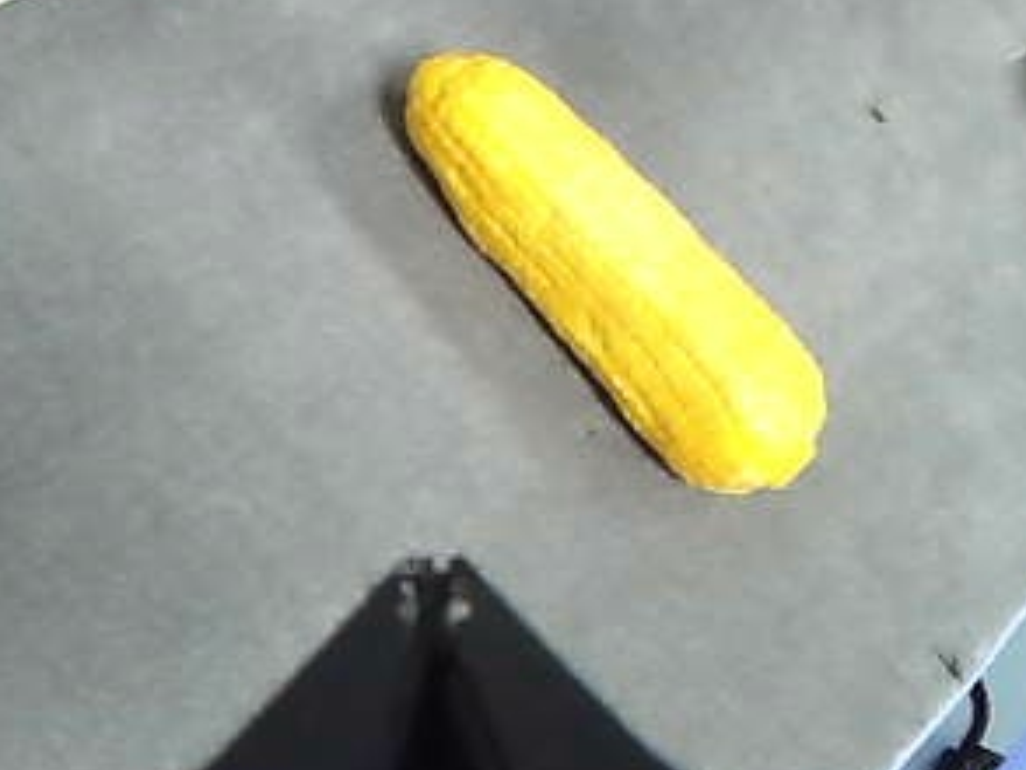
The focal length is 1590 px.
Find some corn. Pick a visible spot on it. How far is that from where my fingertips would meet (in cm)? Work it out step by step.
Where the fingertips would meet: pixel (445, 674), depth ≈ 12.3 cm
Corn: pixel (691, 351), depth ≈ 37.1 cm
Ahead = object depth - fingertip depth = 37.1 - 12.3 = 24.8 cm
Right of the fingertips ≈ 6.0 cm
Down from the fingertips ≈ -1.6 cm
Straight-line distance = sqrt(ahead^2 + right^2 + down^2) = sqrt(24.8^2 + 6.0^2 + (-1.6)^2) = 25.6 cm
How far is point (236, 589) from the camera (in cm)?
34.5
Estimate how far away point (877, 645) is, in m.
0.404
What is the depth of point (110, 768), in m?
0.322
